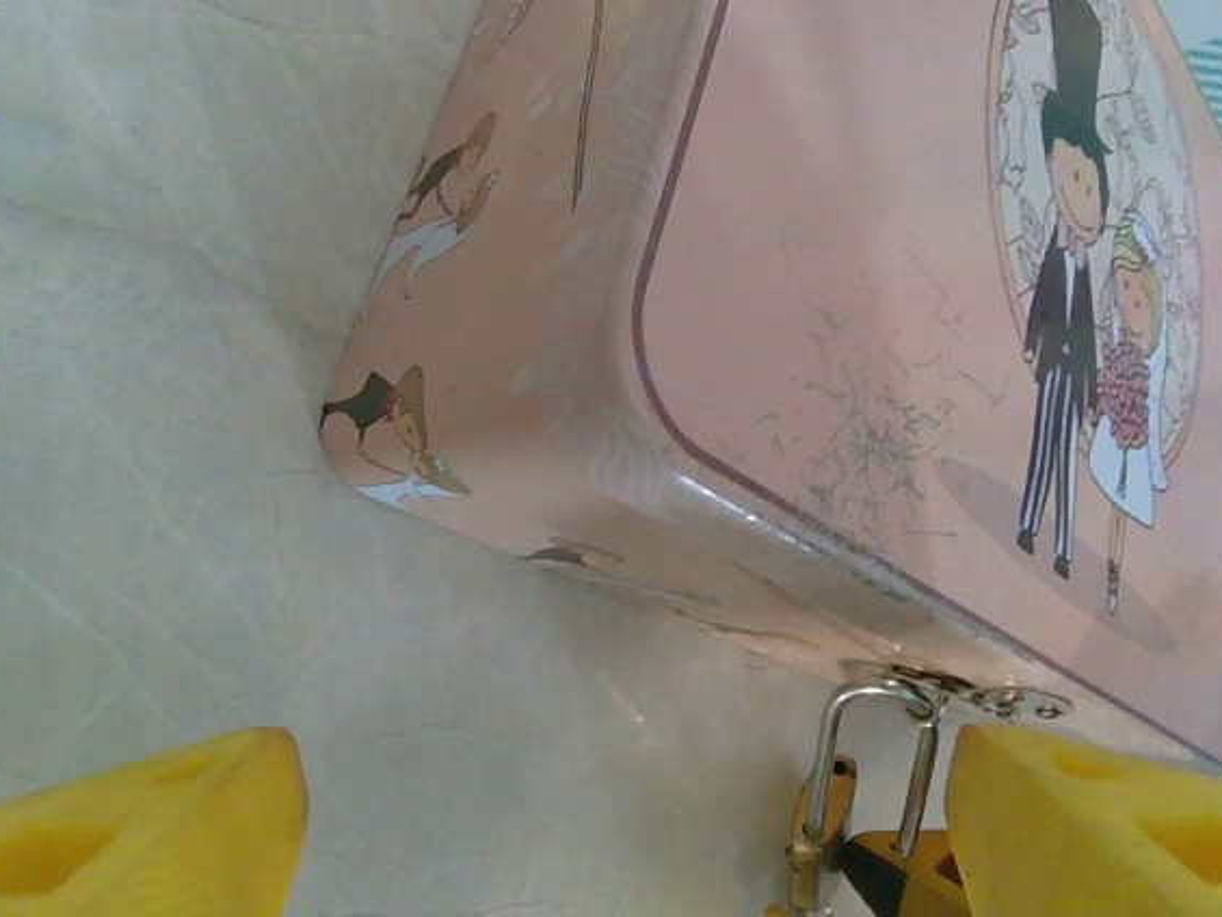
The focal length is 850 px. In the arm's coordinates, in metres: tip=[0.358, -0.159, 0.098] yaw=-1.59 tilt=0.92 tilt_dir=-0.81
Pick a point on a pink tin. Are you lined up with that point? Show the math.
Pink tin: at (818, 308)
Where the gripper would land if lowered straight down: (321, 701)
Offset right in the image ≈ 0.026 m
Offset up in the image ≈ 0.056 m
Image right, in the arm's axes = (cos(yaw), sin(yaw)) = (cos(-1.59), sin(-1.59)) = (-0.019, -1.000)
Image up, in the arm's axes = (-sin(yaw), cos(yaw)) = (1.000, -0.019)
Move = offset right × image right + offset up × image up = 0.026 × (-0.019, -1.000) + 0.056 × (1.000, -0.019) = (0.056, -0.027) m
Goal = tip + move = (0.358, -0.159) + (0.056, -0.027) = (0.414, -0.186) m
Distance to move = √(0.056² + (-0.027)²) = 0.062 m
Lined up (within 0.02 m)? 0.062 ≥ 0.02, so no
